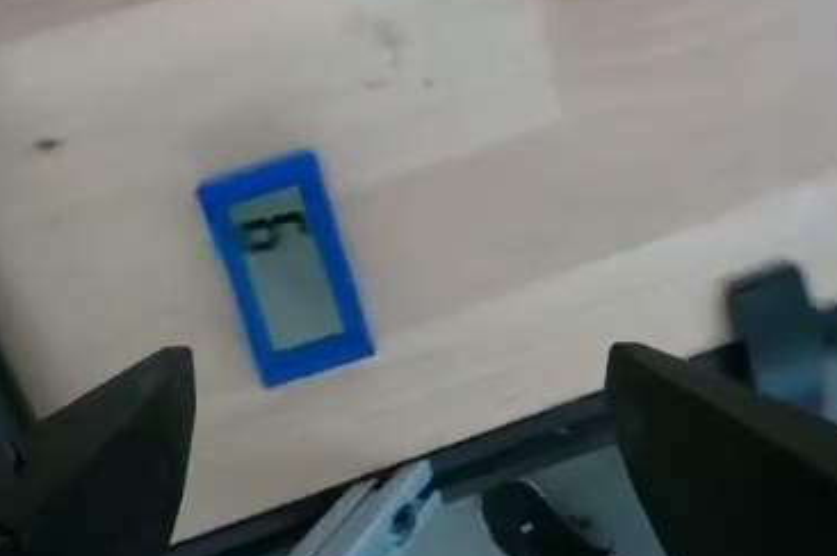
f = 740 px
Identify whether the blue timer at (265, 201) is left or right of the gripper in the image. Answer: Left.
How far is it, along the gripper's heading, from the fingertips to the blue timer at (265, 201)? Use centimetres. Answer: Approx. 10.0 centimeters.
